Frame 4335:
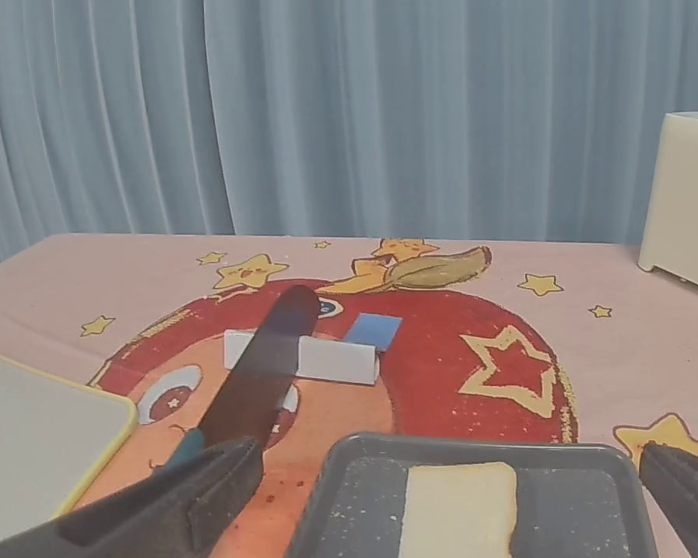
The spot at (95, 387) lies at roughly 12.0 inches from the camera.
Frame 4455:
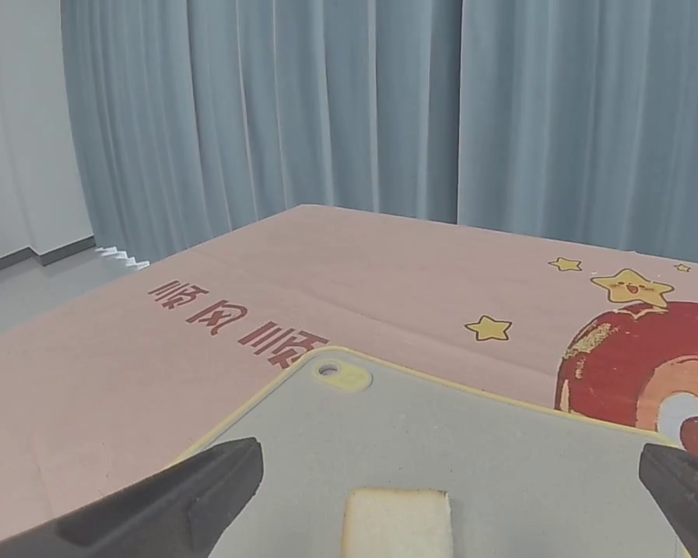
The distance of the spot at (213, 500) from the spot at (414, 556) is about 4.2 inches.
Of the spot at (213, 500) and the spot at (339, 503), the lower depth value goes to the spot at (213, 500).
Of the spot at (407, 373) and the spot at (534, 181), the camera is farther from the spot at (534, 181).
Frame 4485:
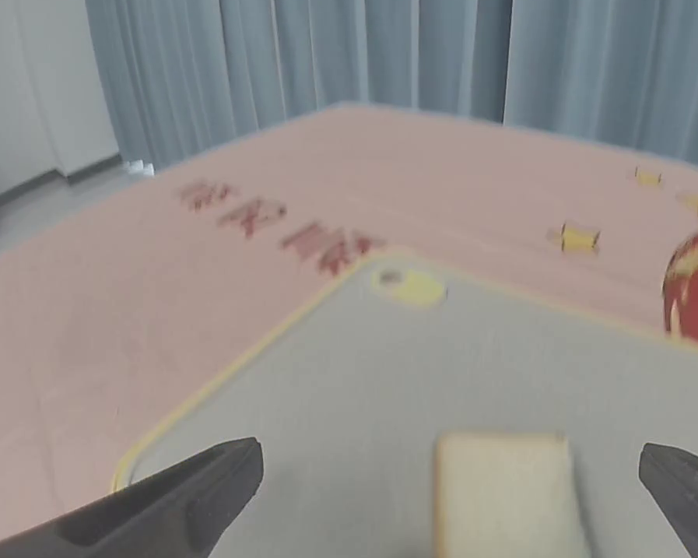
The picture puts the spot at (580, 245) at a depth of 9.2 inches.
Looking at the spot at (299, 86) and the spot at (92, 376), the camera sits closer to the spot at (92, 376).
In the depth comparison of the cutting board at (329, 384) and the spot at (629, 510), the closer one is the spot at (629, 510).
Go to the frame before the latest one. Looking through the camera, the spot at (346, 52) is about 43.6 inches away.
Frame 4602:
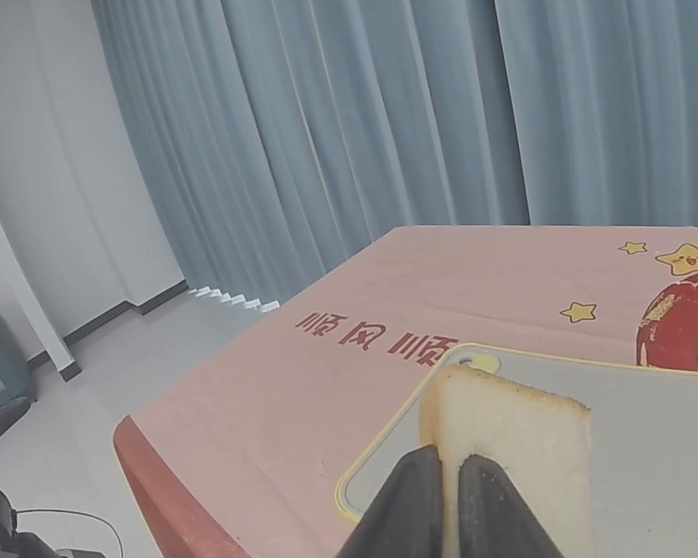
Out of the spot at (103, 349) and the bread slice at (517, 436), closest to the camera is the bread slice at (517, 436).
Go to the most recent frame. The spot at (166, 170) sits 107.7 inches from the camera.
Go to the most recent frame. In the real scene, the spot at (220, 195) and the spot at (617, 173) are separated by 80.4 inches, point to point.
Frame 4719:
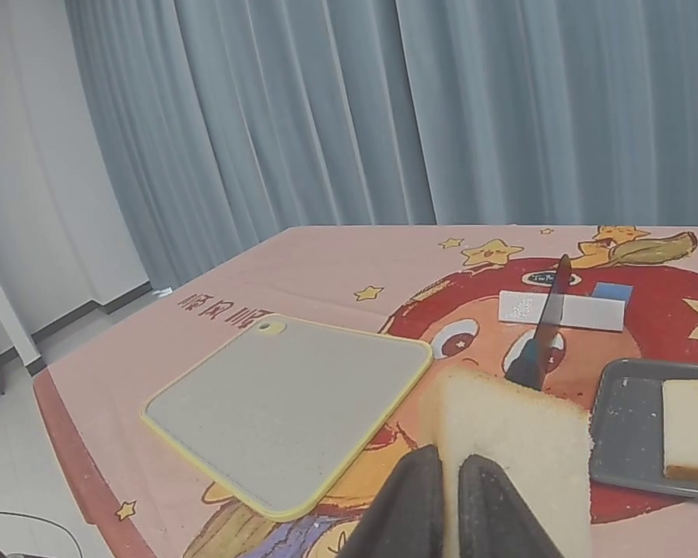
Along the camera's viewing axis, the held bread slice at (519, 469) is 3.5 inches out.
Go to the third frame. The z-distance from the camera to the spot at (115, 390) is 7.5 inches.
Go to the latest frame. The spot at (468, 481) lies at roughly 3.2 inches from the camera.
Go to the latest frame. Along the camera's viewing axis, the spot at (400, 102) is 44.3 inches out.
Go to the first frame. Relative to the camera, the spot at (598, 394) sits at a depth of 8.5 inches.
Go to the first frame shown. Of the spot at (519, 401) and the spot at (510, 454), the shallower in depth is the spot at (510, 454).
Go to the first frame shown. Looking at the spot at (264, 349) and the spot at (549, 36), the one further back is the spot at (549, 36).
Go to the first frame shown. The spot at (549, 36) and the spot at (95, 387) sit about 36.0 inches from each other.
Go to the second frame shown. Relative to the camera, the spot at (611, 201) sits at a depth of 31.4 inches.
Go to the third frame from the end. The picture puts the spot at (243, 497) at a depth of 3.9 inches.
